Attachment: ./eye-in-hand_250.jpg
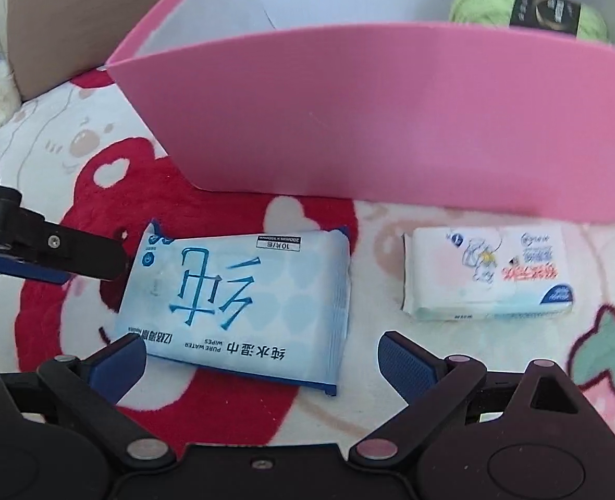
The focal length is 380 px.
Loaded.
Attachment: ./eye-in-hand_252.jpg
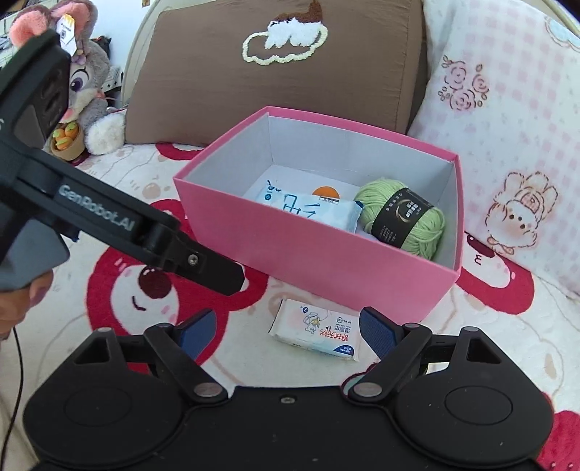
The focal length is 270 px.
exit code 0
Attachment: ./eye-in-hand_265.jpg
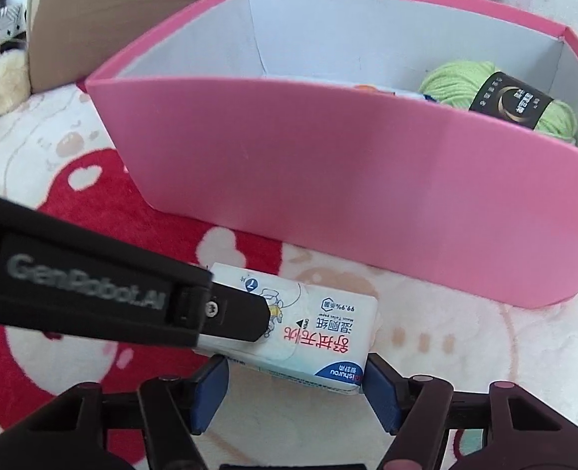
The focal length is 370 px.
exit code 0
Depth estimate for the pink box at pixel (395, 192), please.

15.4 centimetres

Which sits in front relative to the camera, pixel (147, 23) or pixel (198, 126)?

pixel (198, 126)

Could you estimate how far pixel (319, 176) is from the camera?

16.5 centimetres

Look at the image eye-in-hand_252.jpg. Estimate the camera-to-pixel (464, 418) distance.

4.0 centimetres

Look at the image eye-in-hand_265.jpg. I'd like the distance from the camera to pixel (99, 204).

25.9 centimetres

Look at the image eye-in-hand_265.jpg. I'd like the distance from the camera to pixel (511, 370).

15.2 centimetres

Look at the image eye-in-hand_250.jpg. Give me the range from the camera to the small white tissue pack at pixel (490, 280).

15.6 centimetres

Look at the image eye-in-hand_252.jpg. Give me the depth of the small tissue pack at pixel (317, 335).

23.7 centimetres

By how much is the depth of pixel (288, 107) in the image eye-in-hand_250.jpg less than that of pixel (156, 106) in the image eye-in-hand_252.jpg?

29.9 centimetres

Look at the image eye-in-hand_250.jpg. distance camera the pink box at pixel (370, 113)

15.3 centimetres

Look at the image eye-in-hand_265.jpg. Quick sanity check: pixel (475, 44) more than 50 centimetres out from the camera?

nope

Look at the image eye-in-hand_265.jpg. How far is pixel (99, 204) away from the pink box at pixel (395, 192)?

21.8 centimetres

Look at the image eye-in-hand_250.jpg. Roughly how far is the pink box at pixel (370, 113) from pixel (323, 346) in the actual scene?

10.0 centimetres

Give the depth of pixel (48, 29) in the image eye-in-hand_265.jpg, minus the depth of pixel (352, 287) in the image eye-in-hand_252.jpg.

15.5 centimetres

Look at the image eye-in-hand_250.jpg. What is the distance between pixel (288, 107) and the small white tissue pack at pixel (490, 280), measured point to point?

11.5 centimetres

